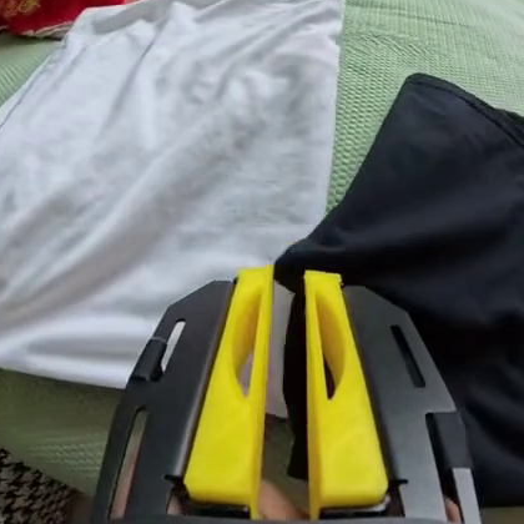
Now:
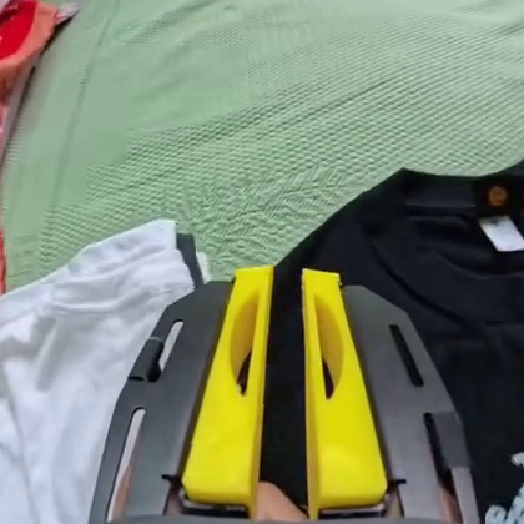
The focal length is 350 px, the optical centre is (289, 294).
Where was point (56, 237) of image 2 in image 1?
hidden
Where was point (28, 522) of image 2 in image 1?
[122, 79]
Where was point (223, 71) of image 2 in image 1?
out of view
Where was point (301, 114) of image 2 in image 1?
[411, 17]
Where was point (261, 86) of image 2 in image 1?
out of view
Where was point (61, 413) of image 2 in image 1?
[213, 31]
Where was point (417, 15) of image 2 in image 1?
[500, 17]
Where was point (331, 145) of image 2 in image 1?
[425, 35]
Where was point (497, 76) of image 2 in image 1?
out of view
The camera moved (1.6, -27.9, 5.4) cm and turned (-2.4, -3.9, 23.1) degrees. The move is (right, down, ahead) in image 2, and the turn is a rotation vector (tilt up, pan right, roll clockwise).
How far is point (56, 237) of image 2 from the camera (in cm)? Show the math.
In image 1: hidden, so can't triangulate
Depth by eye ≈ 32.1 cm
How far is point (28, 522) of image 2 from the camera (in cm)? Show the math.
In image 1: (122, 79)
Lens distortion: too large to triangulate
Depth by eye ≈ 17.6 cm
